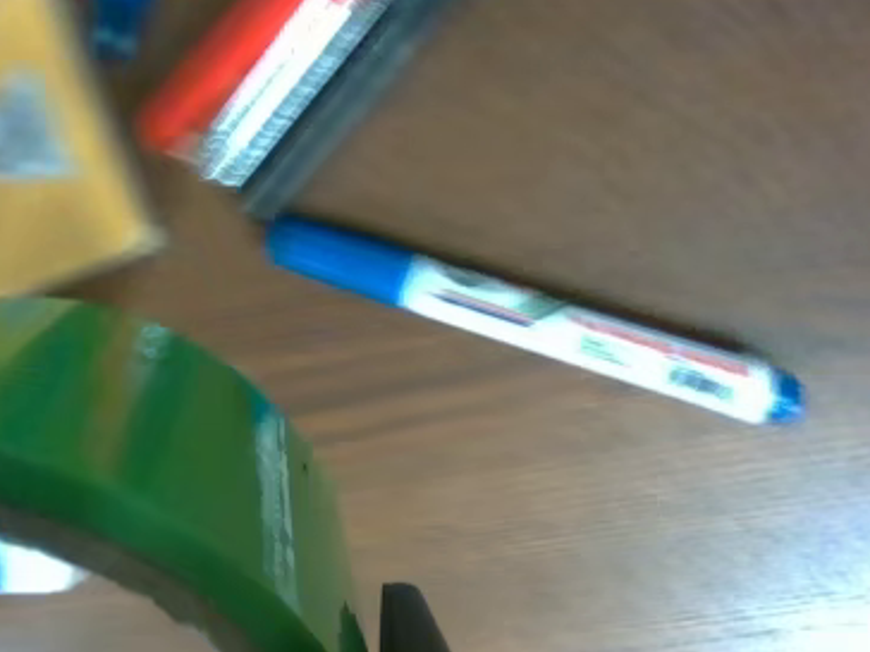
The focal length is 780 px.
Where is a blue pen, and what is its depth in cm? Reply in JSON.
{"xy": [720, 380], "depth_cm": 18.9}
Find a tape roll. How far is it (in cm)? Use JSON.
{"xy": [29, 419], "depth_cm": 6.3}
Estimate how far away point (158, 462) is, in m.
0.067
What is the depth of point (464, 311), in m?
0.199
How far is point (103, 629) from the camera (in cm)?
24.0
